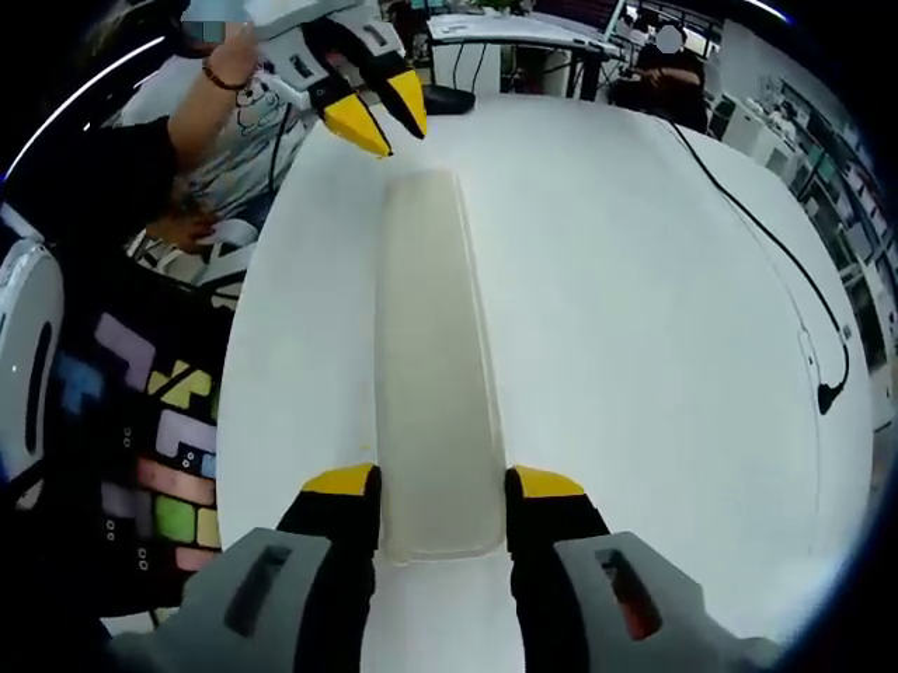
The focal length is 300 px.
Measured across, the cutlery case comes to 0.049 m.
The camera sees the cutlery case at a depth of 0.124 m.
